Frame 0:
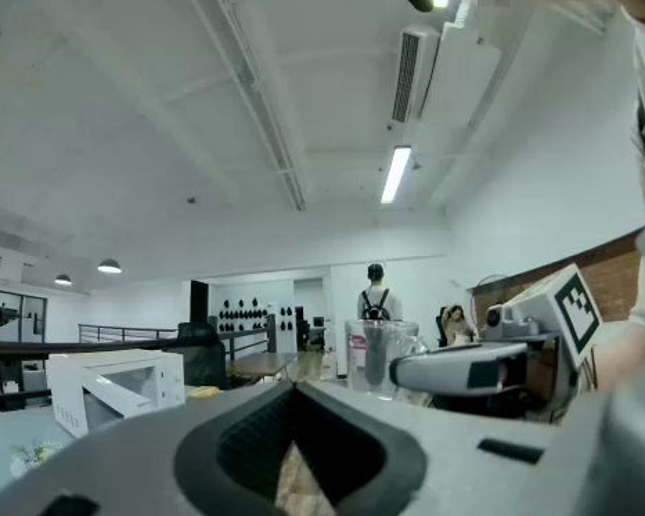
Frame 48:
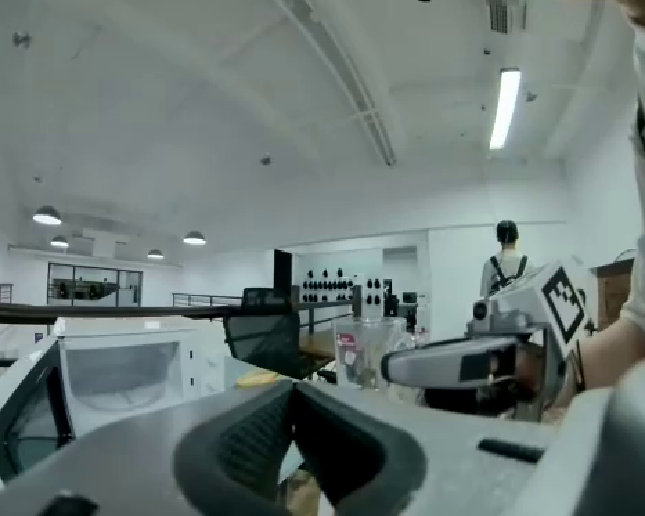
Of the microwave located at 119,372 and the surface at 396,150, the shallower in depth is the microwave located at 119,372.
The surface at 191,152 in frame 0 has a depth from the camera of 2.40 m.
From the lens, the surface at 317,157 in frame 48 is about 3.49 m away.
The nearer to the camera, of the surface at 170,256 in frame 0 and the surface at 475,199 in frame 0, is the surface at 475,199 in frame 0.
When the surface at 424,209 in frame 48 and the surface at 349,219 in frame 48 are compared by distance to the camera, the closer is the surface at 424,209 in frame 48.
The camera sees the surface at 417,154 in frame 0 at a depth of 2.81 m.
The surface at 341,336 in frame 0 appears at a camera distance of 3.73 m.
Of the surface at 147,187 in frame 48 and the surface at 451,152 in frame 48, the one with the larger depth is the surface at 147,187 in frame 48.
